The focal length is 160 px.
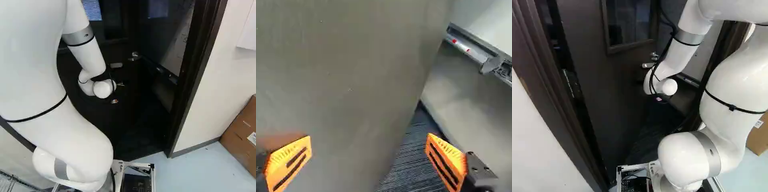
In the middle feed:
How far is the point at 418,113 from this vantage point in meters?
1.426

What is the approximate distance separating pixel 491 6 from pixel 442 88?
659mm

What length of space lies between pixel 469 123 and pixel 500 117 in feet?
0.635

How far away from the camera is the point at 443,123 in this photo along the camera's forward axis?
4.247 feet

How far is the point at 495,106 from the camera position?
3.130 feet

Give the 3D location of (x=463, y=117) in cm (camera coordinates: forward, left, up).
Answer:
(114.4, -54.5, -15.3)

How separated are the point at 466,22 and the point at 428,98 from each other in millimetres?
703

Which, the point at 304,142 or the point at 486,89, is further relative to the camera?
the point at 486,89

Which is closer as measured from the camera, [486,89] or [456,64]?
[486,89]

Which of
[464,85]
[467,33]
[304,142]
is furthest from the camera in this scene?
[464,85]

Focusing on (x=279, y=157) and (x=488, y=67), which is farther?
(x=488, y=67)

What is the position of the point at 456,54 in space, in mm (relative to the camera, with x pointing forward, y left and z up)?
(1193, -511, 294)

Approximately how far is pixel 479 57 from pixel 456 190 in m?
0.826

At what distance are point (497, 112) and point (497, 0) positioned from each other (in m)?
0.561

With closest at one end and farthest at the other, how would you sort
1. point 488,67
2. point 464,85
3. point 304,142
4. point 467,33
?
1. point 304,142
2. point 488,67
3. point 467,33
4. point 464,85

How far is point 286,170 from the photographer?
126 millimetres

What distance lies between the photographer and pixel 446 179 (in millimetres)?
146

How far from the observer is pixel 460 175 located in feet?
0.406

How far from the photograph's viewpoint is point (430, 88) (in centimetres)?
145.9

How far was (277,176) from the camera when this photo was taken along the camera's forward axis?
4.41 inches

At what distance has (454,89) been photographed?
1.220m

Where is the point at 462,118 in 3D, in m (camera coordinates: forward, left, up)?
(1.157, -0.538, -0.159)

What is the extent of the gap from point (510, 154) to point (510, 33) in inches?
24.13
